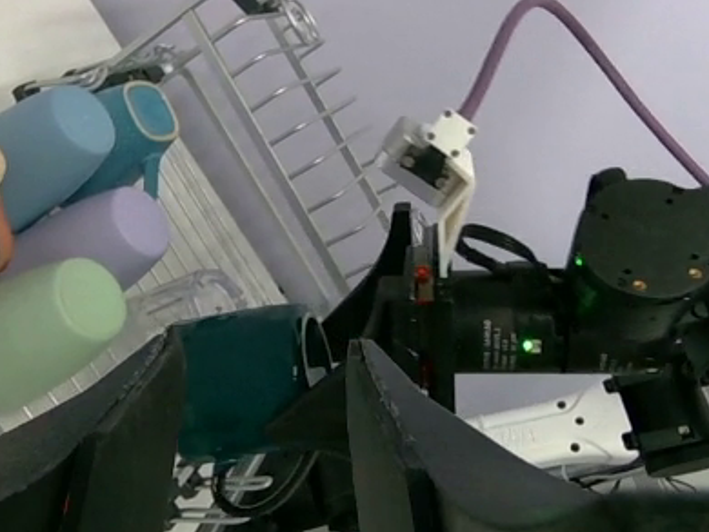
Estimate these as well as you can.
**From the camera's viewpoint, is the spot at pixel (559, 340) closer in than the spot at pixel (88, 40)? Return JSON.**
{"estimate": true}

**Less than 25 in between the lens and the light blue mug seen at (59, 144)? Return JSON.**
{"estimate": true}

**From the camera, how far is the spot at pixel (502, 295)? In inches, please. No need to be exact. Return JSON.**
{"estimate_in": 15}

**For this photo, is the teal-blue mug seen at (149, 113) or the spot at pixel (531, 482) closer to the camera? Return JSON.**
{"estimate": "spot at pixel (531, 482)"}

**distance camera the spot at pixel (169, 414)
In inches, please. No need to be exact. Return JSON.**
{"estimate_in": 5}

